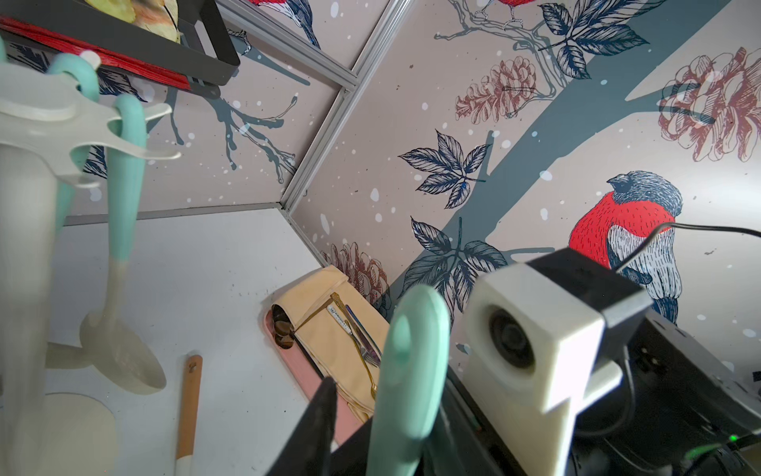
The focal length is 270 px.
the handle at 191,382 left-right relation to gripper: Left.
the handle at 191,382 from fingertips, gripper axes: 10.9 inches to the left; 10.8 inches down; 7.7 inches forward.
